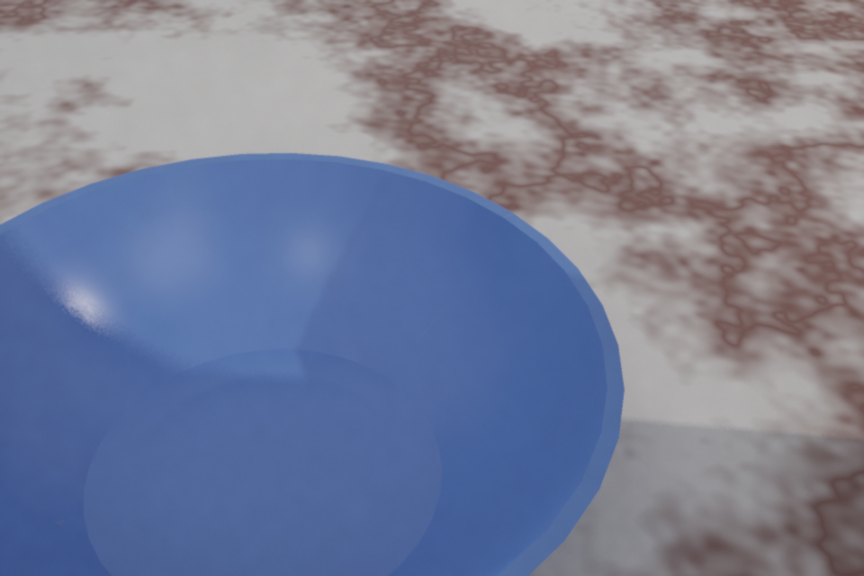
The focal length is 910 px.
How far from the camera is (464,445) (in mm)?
189

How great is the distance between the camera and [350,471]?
0.617ft

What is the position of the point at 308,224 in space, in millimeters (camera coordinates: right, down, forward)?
(-30, -15, 219)

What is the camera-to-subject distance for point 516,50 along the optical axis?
0.366 metres

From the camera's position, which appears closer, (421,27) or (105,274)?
(105,274)

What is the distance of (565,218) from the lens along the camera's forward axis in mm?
272

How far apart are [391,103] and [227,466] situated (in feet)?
0.576

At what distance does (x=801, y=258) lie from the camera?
0.260 meters

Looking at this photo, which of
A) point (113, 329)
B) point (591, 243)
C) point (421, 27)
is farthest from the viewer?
point (421, 27)

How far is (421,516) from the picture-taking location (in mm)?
179

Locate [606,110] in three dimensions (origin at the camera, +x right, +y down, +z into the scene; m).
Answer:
(0.063, -0.064, 0.328)

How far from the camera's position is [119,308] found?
0.205m

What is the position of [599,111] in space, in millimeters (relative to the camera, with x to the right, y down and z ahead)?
(61, -64, 327)

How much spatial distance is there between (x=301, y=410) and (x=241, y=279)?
38 mm

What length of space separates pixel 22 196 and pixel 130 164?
0.034m

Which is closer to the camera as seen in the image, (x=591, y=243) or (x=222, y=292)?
(x=222, y=292)

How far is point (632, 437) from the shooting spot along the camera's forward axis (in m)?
0.204

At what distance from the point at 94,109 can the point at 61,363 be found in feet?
0.489

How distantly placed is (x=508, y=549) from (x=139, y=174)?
121 mm

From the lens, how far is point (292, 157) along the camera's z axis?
0.216m

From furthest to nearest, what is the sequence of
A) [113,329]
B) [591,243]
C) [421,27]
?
[421,27] > [591,243] > [113,329]

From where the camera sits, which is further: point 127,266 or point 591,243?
point 591,243

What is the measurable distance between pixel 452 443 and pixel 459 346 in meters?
0.023
